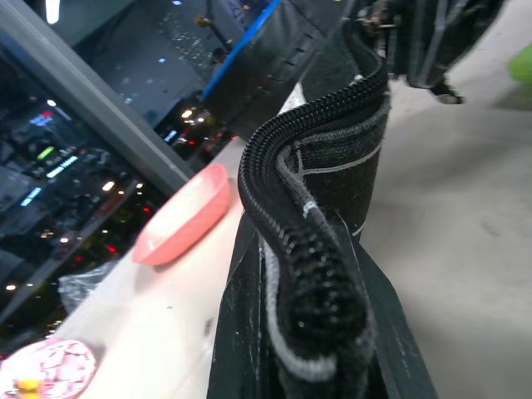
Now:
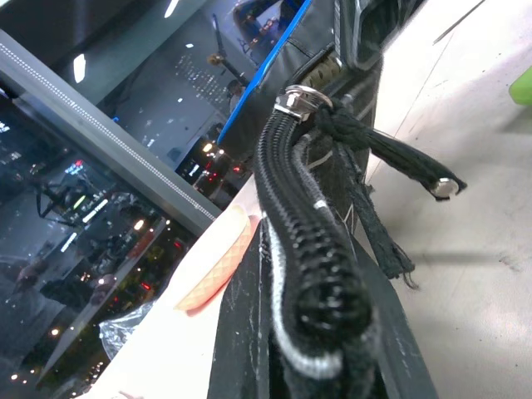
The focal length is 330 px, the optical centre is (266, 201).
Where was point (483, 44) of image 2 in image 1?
hidden
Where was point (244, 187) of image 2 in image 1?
[224, 152]
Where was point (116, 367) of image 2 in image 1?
[75, 325]
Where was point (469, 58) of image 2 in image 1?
hidden
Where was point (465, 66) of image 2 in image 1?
hidden
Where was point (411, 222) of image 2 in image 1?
[395, 189]
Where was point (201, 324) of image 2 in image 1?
[168, 284]
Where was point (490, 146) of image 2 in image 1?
[482, 121]
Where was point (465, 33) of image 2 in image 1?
hidden
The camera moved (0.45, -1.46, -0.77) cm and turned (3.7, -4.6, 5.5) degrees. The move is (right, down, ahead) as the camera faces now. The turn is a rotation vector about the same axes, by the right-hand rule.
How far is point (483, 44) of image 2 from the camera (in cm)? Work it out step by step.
Same point in image 1: hidden, so can't triangulate
Depth by eye ≈ 27.0 cm
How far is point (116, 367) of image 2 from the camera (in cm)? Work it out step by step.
Same point in image 1: (75, 325)
Lens distortion: small
Corrected for the turn = (75, 325) rotated by (-3.7, 4.6, -5.5) degrees = (117, 361)
Shift in y = 361 - 367 = -6 px, too small to triangulate
Depth by eye ≈ 52.0 cm
